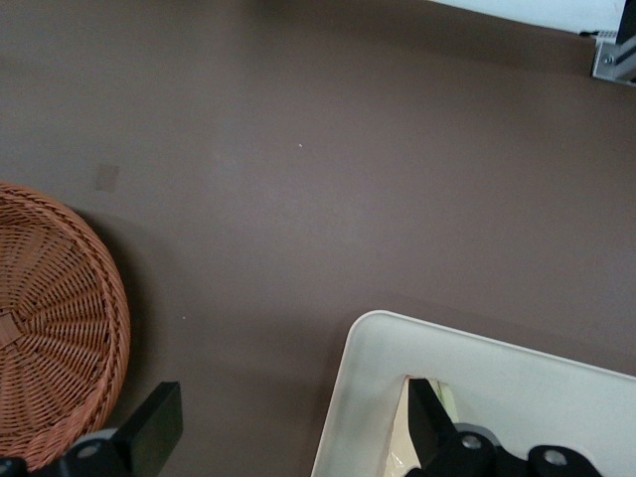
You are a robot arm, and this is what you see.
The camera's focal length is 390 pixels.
the sandwich at (399, 435) → the point at (289, 148) length - 12.7 inches
the point at (397, 290) → the point at (593, 42) length - 13.6 inches
the point at (25, 447) → the point at (74, 342) length - 4.3 inches
